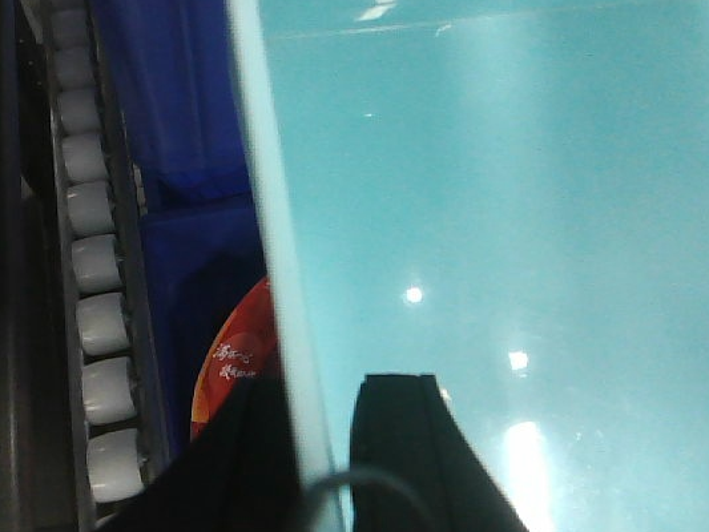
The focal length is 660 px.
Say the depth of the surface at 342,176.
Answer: 0.212 meters
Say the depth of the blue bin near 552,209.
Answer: 0.214 meters
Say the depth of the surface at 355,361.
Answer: 0.198 meters
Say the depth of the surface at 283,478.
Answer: 0.088 meters
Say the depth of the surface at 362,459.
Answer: 0.088 meters
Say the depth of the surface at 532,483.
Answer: 0.198 meters
